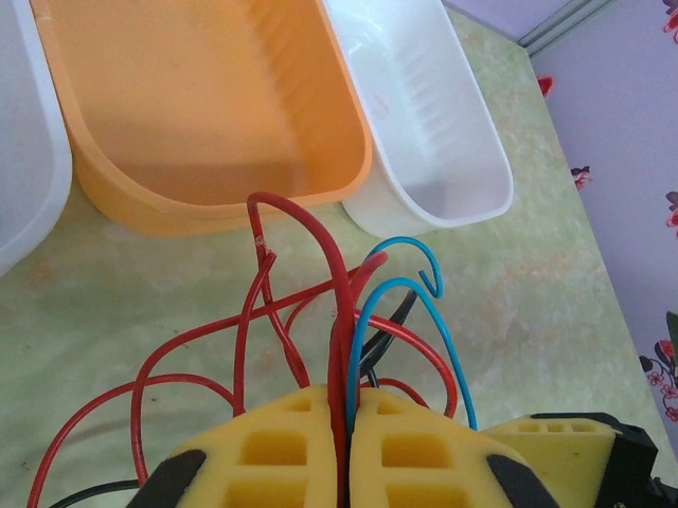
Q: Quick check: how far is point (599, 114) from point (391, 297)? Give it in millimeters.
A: Approximately 561 millimeters.
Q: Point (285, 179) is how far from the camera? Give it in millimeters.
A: Approximately 287 millimeters.
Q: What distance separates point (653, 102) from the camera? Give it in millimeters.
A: Approximately 599 millimeters.
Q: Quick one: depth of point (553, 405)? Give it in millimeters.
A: Approximately 411 millimeters.
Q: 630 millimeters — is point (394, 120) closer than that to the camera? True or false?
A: True.
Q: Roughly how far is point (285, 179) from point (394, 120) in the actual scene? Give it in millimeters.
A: Approximately 152 millimeters.
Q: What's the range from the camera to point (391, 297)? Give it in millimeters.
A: Approximately 320 millimeters.
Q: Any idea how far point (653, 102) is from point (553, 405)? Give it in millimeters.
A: Approximately 483 millimeters.
